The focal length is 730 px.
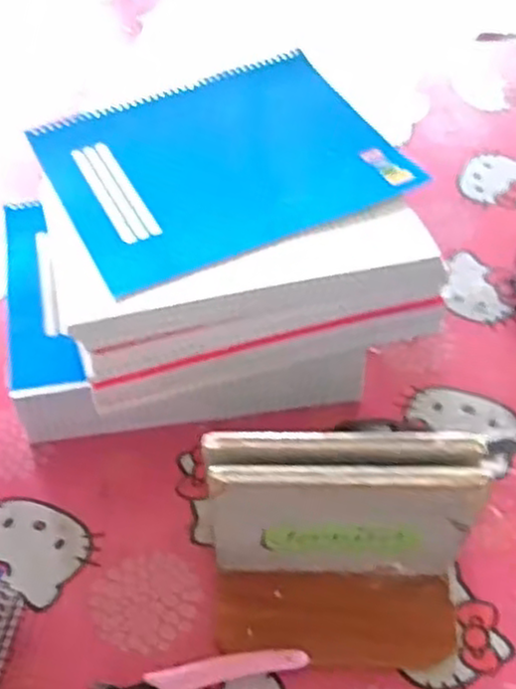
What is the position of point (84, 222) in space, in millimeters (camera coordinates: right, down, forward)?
(-123, -86, 506)

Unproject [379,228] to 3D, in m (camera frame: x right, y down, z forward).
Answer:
(0.082, -0.079, 0.503)

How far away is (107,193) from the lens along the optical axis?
20.70 inches

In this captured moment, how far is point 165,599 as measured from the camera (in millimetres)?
456

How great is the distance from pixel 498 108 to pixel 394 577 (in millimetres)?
575

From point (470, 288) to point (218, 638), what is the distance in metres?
0.361

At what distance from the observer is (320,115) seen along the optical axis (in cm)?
58.8

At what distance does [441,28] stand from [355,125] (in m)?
0.455

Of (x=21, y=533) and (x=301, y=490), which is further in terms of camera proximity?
(x=21, y=533)

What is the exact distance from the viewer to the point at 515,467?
1.716ft

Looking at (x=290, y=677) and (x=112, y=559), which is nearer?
(x=290, y=677)

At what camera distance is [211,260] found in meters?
0.486

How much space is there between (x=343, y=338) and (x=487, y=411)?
5.09 inches

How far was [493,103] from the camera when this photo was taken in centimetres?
82.9

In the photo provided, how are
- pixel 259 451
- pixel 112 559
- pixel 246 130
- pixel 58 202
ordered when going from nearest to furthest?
pixel 259 451, pixel 112 559, pixel 58 202, pixel 246 130

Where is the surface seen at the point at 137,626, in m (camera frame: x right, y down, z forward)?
(-0.075, 0.175, 0.444)

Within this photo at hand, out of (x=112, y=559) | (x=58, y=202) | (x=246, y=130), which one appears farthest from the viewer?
(x=246, y=130)

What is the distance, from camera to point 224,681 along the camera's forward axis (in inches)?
16.72

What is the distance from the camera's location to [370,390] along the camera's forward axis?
0.559 m

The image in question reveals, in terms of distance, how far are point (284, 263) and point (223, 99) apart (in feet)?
0.638

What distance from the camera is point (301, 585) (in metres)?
0.456

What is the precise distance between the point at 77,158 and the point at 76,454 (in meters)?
0.223
